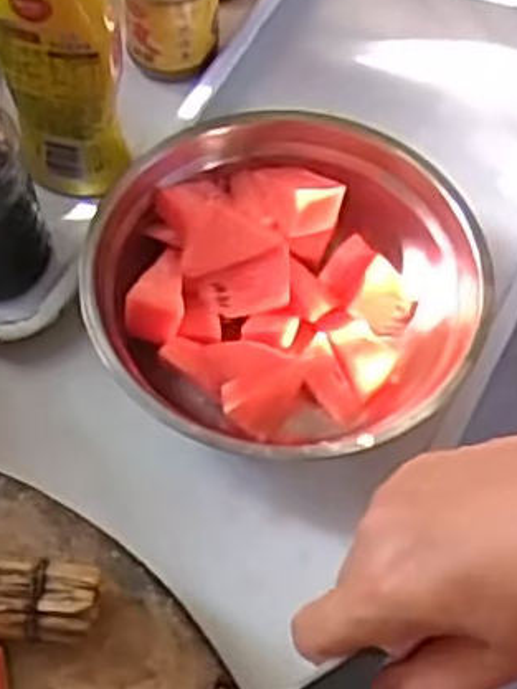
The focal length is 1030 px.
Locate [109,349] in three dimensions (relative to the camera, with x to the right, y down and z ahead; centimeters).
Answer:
(-8.5, 0.3, 58.3)

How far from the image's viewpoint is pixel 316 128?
652mm

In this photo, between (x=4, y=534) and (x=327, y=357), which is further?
(x=327, y=357)

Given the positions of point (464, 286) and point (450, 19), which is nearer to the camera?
point (464, 286)

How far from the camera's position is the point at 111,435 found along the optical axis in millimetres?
619

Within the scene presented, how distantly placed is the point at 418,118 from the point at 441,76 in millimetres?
37

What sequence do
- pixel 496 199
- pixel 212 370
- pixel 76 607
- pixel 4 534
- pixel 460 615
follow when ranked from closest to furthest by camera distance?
pixel 460 615 → pixel 76 607 → pixel 4 534 → pixel 212 370 → pixel 496 199

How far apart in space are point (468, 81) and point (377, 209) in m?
0.162

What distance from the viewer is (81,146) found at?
2.176 ft

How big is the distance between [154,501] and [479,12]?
0.439 metres

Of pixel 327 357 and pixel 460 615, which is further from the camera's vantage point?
pixel 327 357

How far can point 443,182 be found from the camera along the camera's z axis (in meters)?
0.633

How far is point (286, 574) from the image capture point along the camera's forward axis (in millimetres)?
577

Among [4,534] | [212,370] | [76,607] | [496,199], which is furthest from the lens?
[496,199]

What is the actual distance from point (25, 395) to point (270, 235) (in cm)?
18.0

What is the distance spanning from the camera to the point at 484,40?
76.4cm

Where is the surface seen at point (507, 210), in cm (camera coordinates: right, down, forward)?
(16.4, -8.9, 70.5)

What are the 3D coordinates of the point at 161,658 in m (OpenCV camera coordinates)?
(-0.046, 0.145, 0.479)

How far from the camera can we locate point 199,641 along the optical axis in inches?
18.96

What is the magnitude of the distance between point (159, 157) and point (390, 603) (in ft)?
1.213

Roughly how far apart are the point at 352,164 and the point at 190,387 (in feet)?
0.568

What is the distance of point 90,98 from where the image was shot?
61.7cm

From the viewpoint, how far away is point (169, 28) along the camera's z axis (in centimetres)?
69.3
